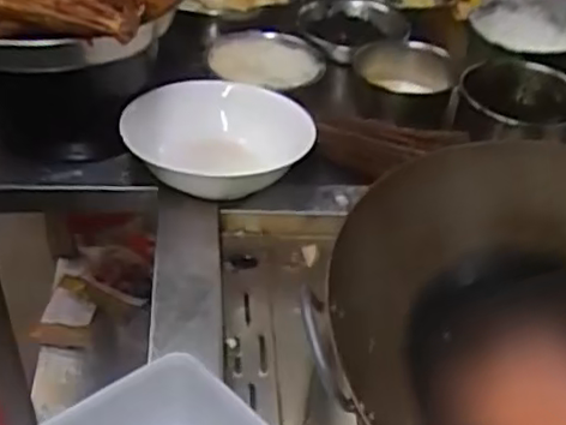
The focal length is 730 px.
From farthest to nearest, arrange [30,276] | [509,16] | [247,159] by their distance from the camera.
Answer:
1. [30,276]
2. [509,16]
3. [247,159]

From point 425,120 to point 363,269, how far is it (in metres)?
0.375

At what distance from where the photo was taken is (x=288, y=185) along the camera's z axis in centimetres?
90.1

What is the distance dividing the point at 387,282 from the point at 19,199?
48.4cm

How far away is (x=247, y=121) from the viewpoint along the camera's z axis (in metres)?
0.926

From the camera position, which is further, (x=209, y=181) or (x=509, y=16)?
(x=509, y=16)

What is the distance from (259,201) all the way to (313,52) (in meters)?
0.330

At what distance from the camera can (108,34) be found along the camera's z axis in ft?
2.464

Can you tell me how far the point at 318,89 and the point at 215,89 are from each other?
0.801 ft

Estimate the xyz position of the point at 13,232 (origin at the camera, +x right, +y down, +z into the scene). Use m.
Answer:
(-0.674, 0.051, 1.814)

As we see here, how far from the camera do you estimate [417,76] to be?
97.5 cm

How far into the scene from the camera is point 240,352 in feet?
2.507

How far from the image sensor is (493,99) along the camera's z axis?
3.095ft

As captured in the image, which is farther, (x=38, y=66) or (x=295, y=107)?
(x=295, y=107)

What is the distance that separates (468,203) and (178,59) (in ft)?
1.911

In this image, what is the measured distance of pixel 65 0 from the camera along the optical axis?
75.6 cm

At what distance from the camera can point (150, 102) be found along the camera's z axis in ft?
2.971

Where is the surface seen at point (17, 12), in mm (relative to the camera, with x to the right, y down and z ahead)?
(-272, -202, 761)

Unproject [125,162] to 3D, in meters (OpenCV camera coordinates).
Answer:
(-0.203, -0.063, 0.943)

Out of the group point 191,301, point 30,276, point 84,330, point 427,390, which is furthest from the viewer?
point 30,276

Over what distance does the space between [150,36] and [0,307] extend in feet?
1.598

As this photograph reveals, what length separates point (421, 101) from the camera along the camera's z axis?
3.066 ft

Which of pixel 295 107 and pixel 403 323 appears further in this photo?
pixel 295 107
